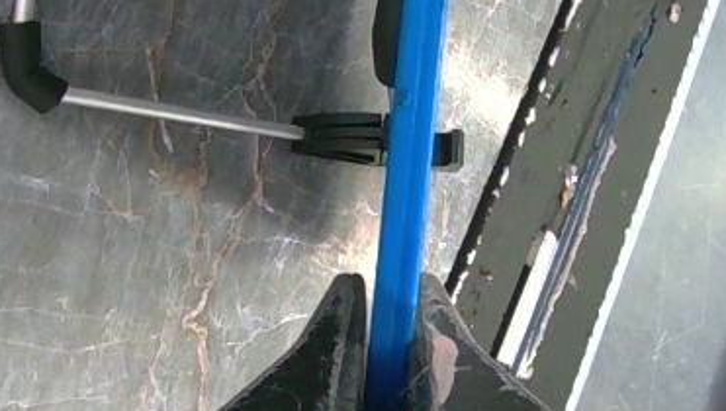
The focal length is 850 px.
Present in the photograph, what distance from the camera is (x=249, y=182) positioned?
29.1 centimetres

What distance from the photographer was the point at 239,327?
296 mm

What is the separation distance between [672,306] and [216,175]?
342 mm

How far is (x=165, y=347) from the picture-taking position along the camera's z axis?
0.906 feet

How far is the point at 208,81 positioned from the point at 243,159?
1.17 inches

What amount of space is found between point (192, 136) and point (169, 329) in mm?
63

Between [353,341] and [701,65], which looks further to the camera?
[701,65]

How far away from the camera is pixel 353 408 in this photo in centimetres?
9.3

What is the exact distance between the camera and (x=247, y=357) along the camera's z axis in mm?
299

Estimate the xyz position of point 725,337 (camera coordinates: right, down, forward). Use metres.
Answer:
(0.251, 0.091, 0.577)

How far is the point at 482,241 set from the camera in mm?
384

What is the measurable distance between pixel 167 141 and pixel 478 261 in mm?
167

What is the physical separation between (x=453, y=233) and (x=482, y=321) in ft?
0.162

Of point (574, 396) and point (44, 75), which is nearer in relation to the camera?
point (44, 75)

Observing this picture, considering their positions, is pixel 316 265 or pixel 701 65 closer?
pixel 316 265

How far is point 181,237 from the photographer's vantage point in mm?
275

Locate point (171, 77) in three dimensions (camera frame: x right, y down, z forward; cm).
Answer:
(-6.0, -4.0, 26.6)

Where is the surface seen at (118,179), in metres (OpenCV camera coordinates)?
(-0.074, -0.008, 0.258)

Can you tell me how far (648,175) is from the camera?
480mm

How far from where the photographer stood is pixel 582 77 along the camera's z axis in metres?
0.425

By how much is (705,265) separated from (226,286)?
0.369 m

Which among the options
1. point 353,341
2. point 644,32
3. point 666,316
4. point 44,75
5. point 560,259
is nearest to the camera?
point 353,341

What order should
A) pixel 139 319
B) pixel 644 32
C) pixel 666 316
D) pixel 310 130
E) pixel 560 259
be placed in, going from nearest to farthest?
pixel 139 319, pixel 310 130, pixel 560 259, pixel 644 32, pixel 666 316
